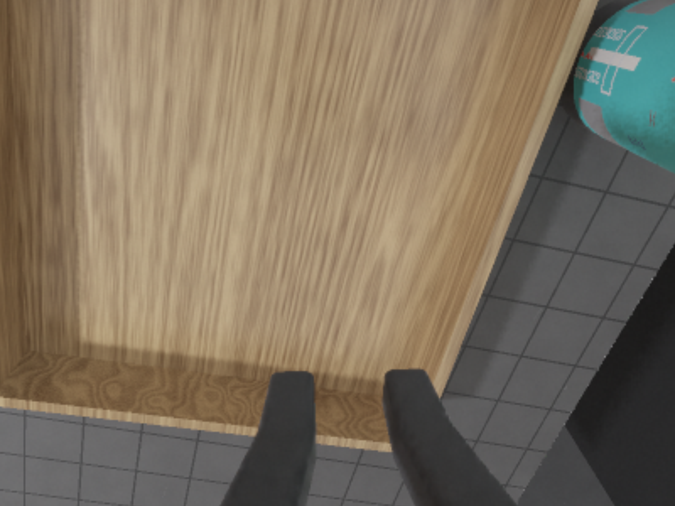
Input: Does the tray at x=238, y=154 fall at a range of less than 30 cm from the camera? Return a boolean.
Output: true
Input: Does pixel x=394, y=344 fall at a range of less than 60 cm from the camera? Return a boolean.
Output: true
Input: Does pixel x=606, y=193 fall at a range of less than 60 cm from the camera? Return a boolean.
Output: true
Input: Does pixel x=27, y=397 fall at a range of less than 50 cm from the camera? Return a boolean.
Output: true
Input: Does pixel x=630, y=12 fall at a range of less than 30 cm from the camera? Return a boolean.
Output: true
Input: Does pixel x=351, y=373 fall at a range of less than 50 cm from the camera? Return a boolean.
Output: true
